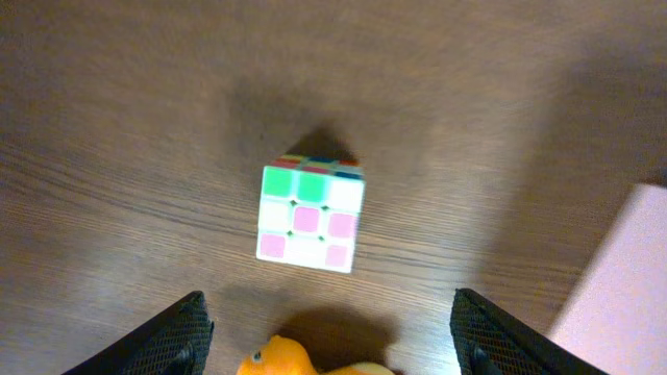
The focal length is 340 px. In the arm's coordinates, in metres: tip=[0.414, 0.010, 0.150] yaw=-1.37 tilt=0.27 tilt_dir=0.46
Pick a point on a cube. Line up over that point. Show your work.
Cube: pixel (311, 201)
Where the gripper would land: (345, 215)
Offset right in the image ≈ -0.020 m
Offset up in the image ≈ 0.007 m
Image right, in the arm's axes = (cos(yaw), sin(yaw)) = (cos(-1.37), sin(-1.37)) = (0.199, -0.980)
Image up, in the arm's axes = (-sin(yaw), cos(yaw)) = (0.980, 0.199)
Move = offset right × image right + offset up × image up = -0.020 × (0.199, -0.980) + 0.007 × (0.980, 0.199) = (0.003, 0.021) m
Target = tip + move = (0.414, 0.010) + (0.003, 0.021) = (0.417, 0.031) m
Length of the move = √(0.003² + 0.021²) = 0.021 m
Already lined up (within 0.02 m)? 0.021 ≥ 0.02, so no
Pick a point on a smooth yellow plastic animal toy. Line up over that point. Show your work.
Smooth yellow plastic animal toy: pixel (281, 358)
Where the gripper would land: (345, 215)
Offset right in the image ≈ -0.046 m
Offset up in the image ≈ -0.115 m
Image right, in the arm's axes = (cos(yaw), sin(yaw)) = (cos(-1.37), sin(-1.37)) = (0.199, -0.980)
Image up, in the arm's axes = (-sin(yaw), cos(yaw)) = (0.980, 0.199)
Move = offset right × image right + offset up × image up = -0.046 × (0.199, -0.980) + (-0.115) × (0.980, 0.199) = (-0.122, 0.022) m
Target = tip + move = (0.414, 0.010) + (-0.122, 0.022) = (0.292, 0.032) m
Length of the move = √((-0.122)² + 0.022²) = 0.124 m
Already lined up (within 0.02 m)? 0.124 ≥ 0.02, so no
